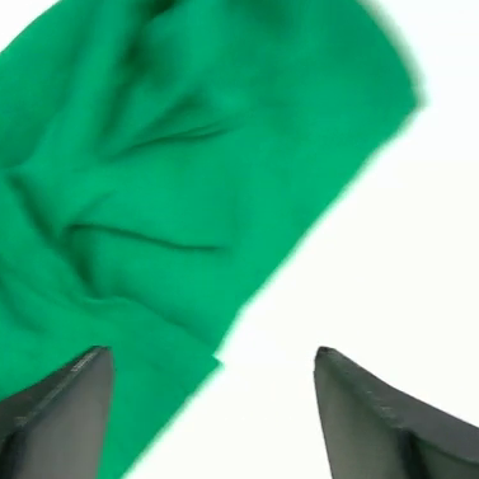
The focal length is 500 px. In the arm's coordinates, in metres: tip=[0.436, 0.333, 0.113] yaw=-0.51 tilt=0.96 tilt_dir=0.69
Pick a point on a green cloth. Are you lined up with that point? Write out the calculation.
Green cloth: pixel (108, 191)
Spot straight below the gripper: (127, 337)
Offset right in the image ≈ -0.011 m
Offset up in the image ≈ 0.063 m
Image right, in the arm's axes = (cos(yaw), sin(yaw)) = (cos(-0.51), sin(-0.51)) = (0.873, -0.488)
Image up, in the arm's axes = (-sin(yaw), cos(yaw)) = (0.488, 0.873)
Move = offset right · image right + offset up · image up = -0.011 · (0.873, -0.488) + 0.063 · (0.488, 0.873) = (0.021, 0.060) m
Goal = tip + move = (0.436, 0.333) + (0.021, 0.060) = (0.457, 0.393) m
Distance to move = √(0.021² + 0.060²) = 0.064 m
Lined up (within 0.02 m)? 0.064 ≥ 0.02, so no
